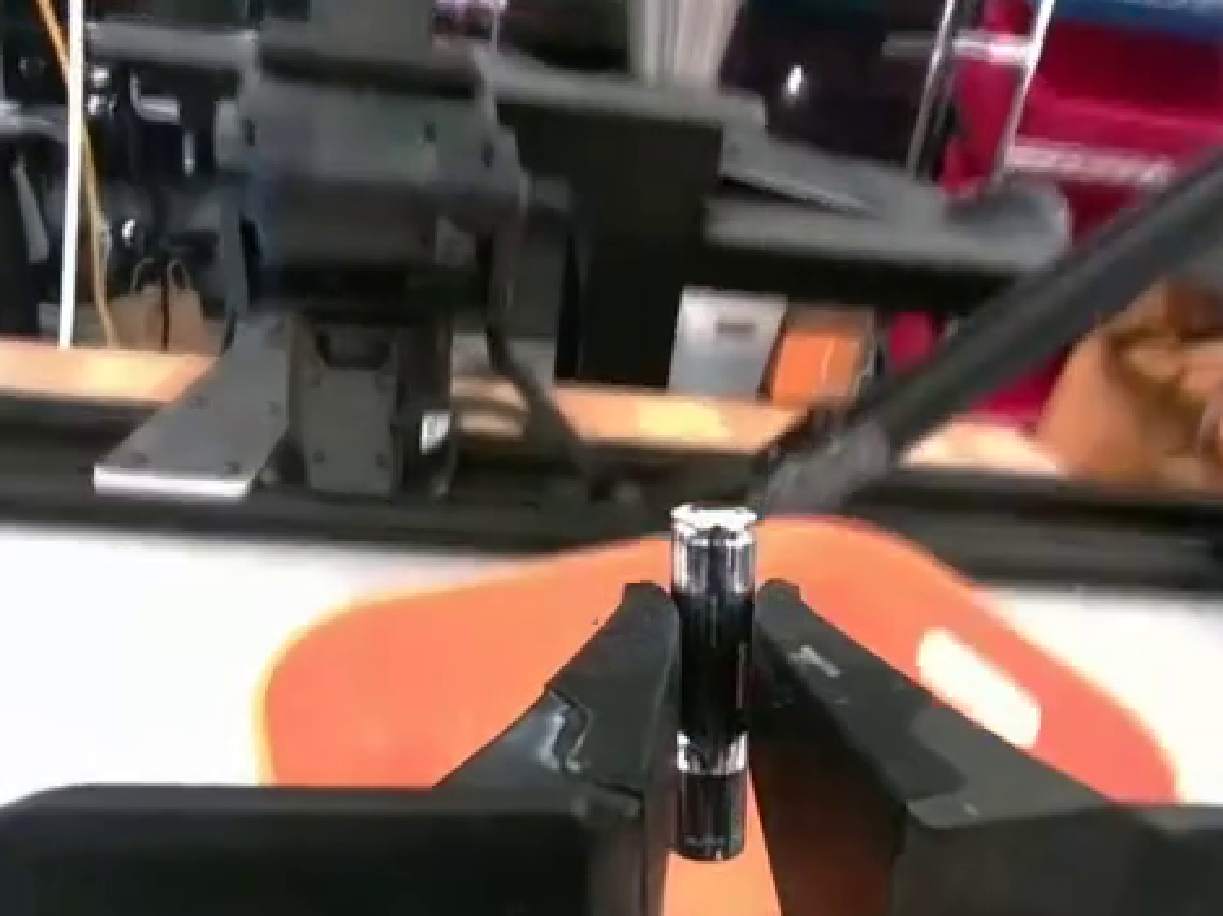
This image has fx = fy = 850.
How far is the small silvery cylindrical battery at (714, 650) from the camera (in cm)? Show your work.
Physical span: about 4.3 cm
Edges: (714, 508), (714, 860)
Span in the image = 860 - 508 = 352 px
Distance = focal length * physical span / span in the image = 850 * 4.3 / 352 = 10.4 cm
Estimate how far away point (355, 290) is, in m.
0.26
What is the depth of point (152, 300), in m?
2.15
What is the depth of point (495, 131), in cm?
24.3
